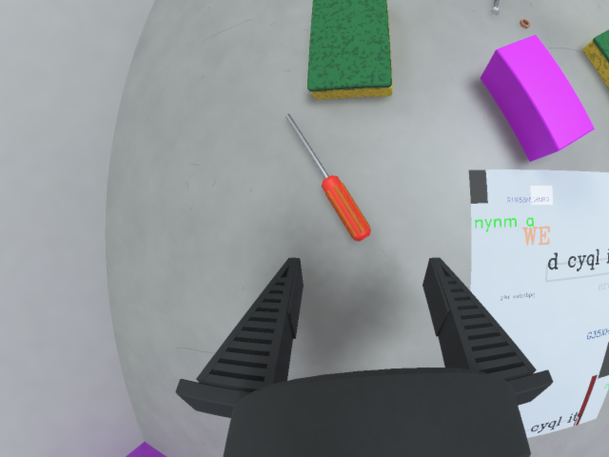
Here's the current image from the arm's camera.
Q1. Estimate the distance between the camera and the block at pixel column 536, row 98.
A1. 13.0 cm

Q2. What is the true 3D distance from the spot at column 278, row 111 to the block at pixel column 536, row 98?
A2. 22.0 cm

Q3. Could you estimate how far the bolt at pixel column 495, row 8 is from the camera?
A3. 16.2 cm

Q4. How far does the camera sit from the screwdriver at pixel column 338, row 195?
A4. 21.8 cm

Q5. From the camera, how far is the sponge at pixel column 349, row 49?
A5. 19.8 cm

Q6. How far back from the lens is the spot at column 278, row 111?
A6. 24.9 cm

Q7. From where this photo was taken, how far away is the nut at pixel column 523, row 25?
A7. 15.7 cm

